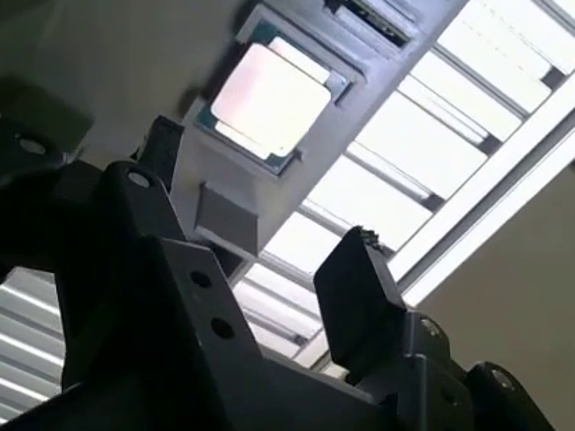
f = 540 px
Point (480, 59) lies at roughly 25.5 cm from the camera.
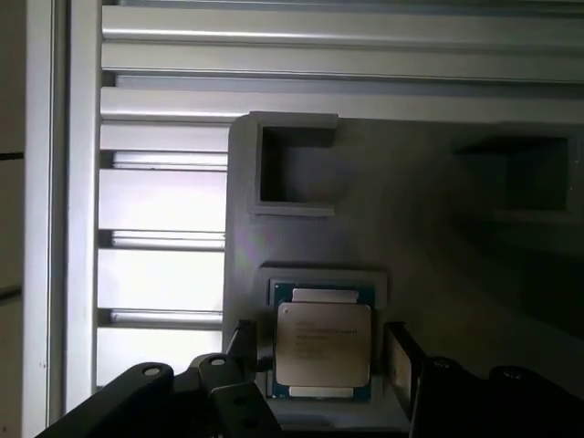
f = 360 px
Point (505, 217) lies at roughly 14.0 cm from the camera.
